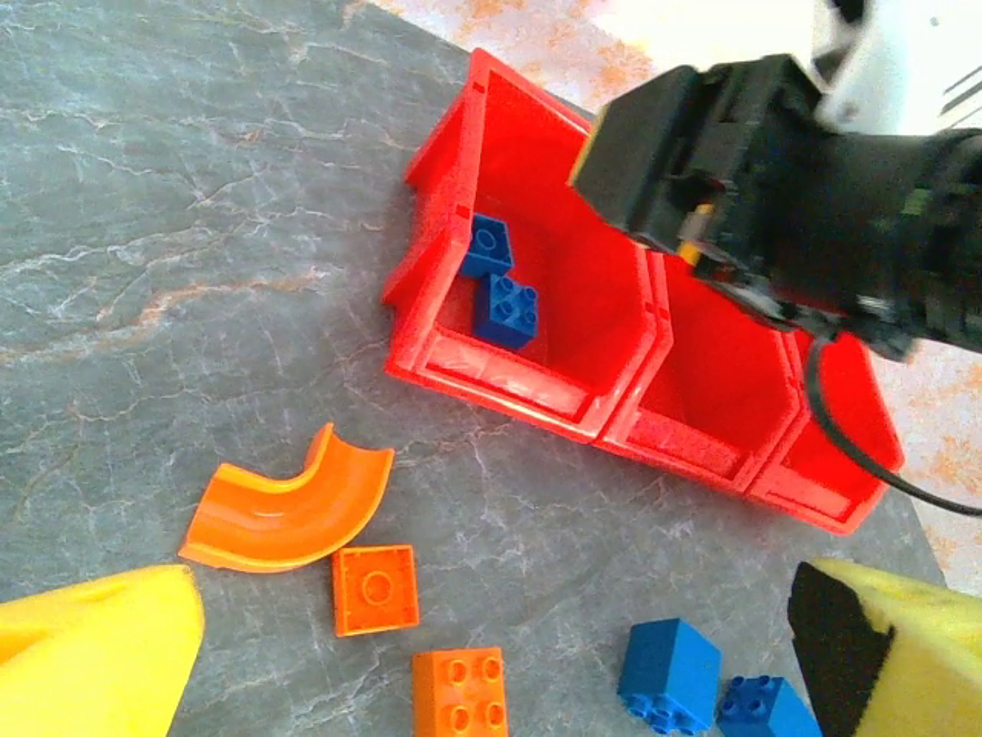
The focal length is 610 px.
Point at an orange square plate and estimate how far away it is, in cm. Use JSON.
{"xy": [376, 590], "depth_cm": 24.1}
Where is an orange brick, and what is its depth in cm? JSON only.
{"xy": [461, 694], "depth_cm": 23.2}
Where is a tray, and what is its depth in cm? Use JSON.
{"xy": [507, 392], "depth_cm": 29.3}
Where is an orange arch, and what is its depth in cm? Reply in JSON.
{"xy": [289, 504], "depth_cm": 23.1}
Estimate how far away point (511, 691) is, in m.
0.26
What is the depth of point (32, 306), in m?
0.22
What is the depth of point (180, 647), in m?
0.09
